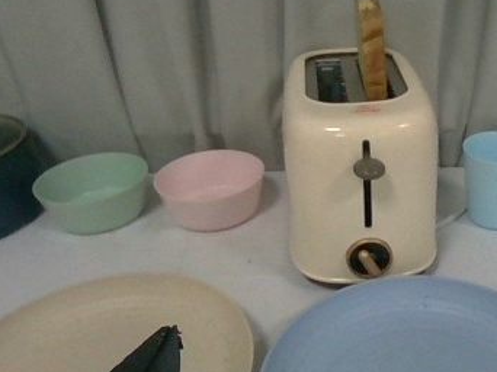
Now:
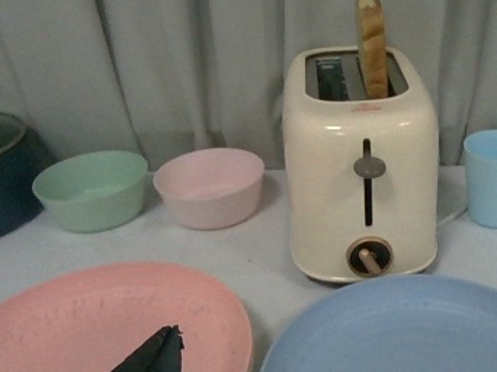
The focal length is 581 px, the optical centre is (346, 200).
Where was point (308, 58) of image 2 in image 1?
[308, 60]
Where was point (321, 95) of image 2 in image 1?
[321, 96]
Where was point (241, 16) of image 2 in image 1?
[241, 18]
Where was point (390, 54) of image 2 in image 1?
[389, 56]
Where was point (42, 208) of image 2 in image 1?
[43, 210]
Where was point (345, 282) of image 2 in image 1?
[344, 283]
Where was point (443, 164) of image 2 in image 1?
[443, 166]
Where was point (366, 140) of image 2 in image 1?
[366, 141]
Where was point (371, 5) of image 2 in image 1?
[370, 6]
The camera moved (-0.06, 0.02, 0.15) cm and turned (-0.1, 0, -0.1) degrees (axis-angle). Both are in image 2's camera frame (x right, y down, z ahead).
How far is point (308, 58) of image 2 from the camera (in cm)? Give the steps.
In image 1: (308, 60)
Lens distortion: small
Without the rotation = (308, 60) rotated by (0.1, 0, 0.1) degrees = (308, 59)
Shift in y = 59 - 58 = 1 px, too small to triangulate
Depth ~ 60.8 cm
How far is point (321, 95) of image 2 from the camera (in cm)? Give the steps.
In image 1: (321, 96)
Lens distortion: small
Without the rotation = (321, 96) rotated by (0.1, 0, 0.1) degrees = (321, 95)
Shift in x = 321 - 321 = 0 px, too small to triangulate
Depth ~ 51.8 cm
